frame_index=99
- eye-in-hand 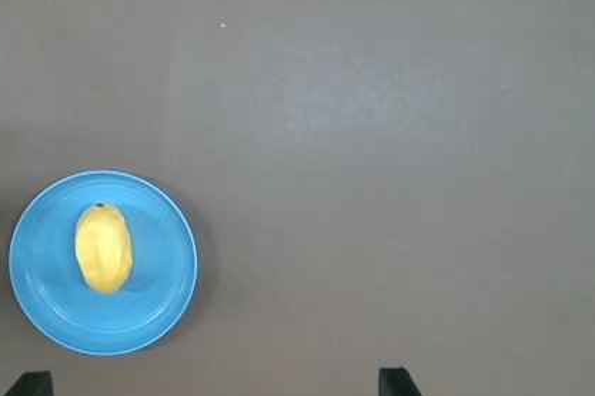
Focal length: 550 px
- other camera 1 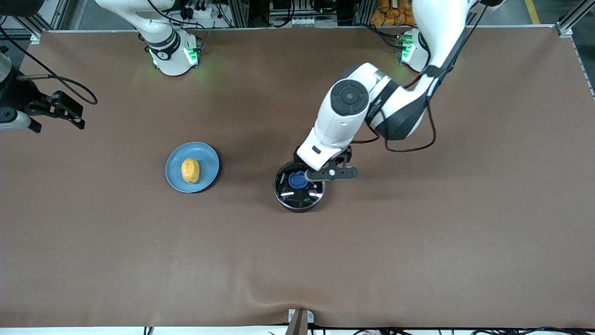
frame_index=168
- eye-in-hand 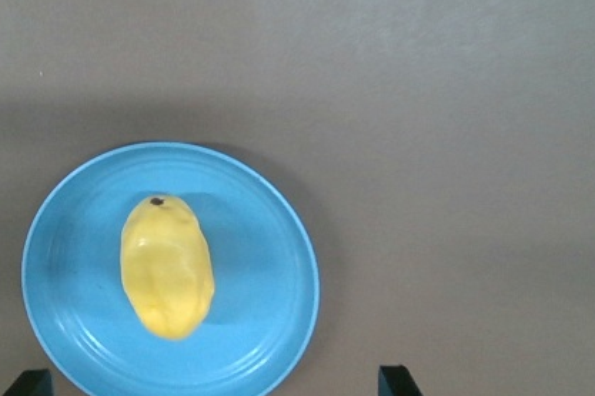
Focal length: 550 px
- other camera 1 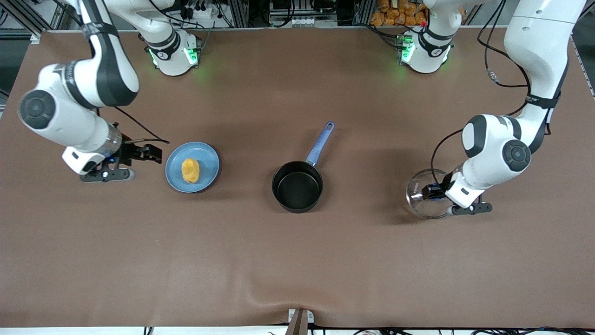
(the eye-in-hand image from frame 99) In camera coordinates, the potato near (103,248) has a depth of 539 millimetres.
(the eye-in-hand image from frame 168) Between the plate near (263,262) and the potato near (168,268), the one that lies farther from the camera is the plate.
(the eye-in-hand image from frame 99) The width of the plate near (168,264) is 198 millimetres.
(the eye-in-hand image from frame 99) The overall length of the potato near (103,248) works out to 88 millimetres.
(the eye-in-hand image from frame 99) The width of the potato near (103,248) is 55 millimetres.
